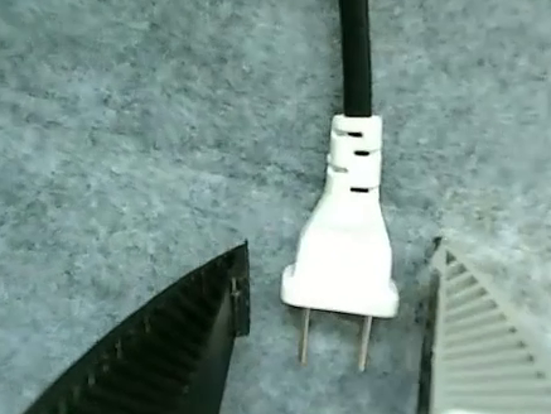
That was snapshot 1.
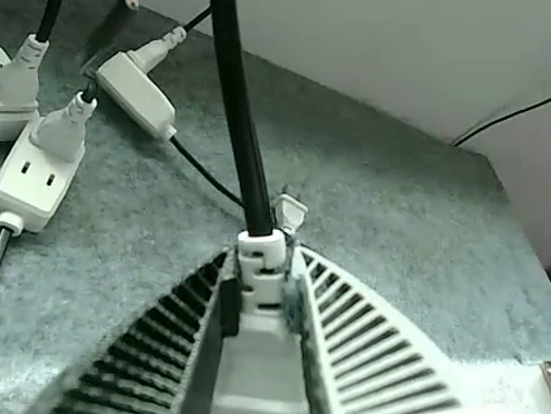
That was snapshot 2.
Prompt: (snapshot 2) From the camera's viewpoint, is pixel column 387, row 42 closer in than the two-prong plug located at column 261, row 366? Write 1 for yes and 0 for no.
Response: 0

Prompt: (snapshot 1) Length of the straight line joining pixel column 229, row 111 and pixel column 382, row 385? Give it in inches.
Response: About 2.7 in apart.

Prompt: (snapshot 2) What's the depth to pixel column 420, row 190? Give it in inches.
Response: Its depth is about 21.7 in.

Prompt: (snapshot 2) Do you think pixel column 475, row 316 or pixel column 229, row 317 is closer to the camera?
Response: Pixel column 229, row 317 is nearer.

